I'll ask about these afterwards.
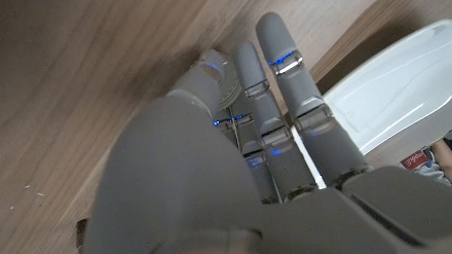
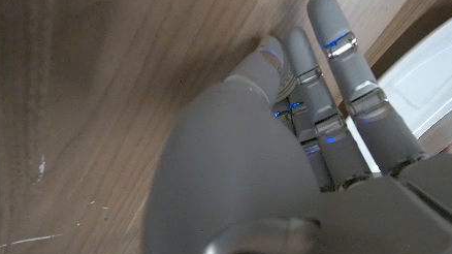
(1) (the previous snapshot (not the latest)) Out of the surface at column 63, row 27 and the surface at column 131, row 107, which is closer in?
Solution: the surface at column 63, row 27
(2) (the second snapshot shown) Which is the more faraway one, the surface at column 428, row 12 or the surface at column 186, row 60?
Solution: the surface at column 428, row 12
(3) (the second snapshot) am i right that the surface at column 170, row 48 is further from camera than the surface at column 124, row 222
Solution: no
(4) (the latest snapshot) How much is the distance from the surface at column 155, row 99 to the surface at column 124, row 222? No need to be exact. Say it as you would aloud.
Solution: twelve centimetres
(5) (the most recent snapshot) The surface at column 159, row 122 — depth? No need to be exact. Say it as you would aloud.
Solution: fourteen centimetres
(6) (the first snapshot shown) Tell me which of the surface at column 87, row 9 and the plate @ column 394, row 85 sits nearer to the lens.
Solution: the surface at column 87, row 9
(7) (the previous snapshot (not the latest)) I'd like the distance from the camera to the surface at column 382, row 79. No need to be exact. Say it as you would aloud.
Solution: twenty-five centimetres
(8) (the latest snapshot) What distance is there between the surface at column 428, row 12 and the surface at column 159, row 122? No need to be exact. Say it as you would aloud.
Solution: twenty centimetres
